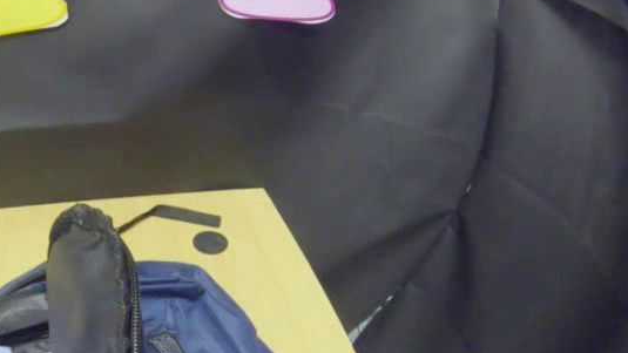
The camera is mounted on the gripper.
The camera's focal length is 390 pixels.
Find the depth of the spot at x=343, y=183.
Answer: 30.3 in
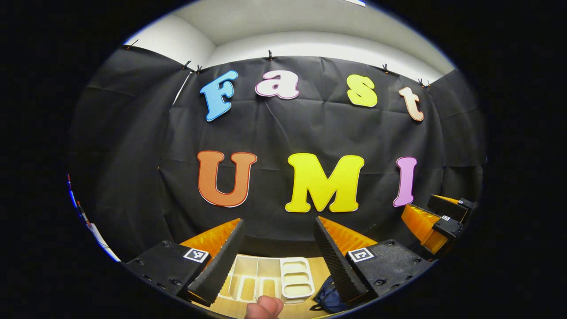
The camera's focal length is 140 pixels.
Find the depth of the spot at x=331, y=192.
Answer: 20.9 in
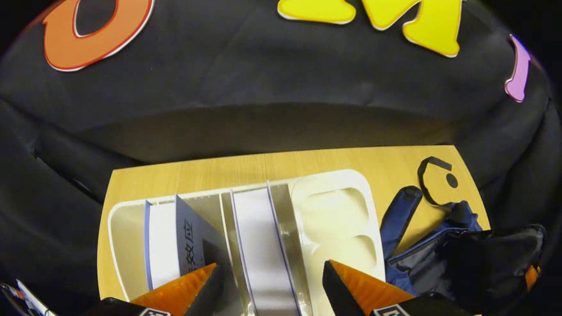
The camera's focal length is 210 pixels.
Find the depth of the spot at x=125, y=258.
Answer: 6.9 in
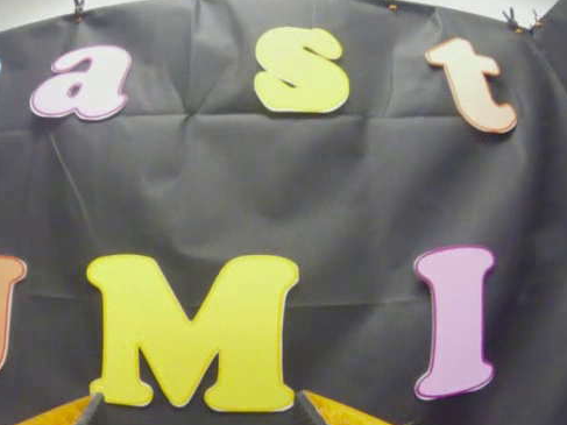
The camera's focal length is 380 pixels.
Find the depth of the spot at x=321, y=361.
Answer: 23.2 in
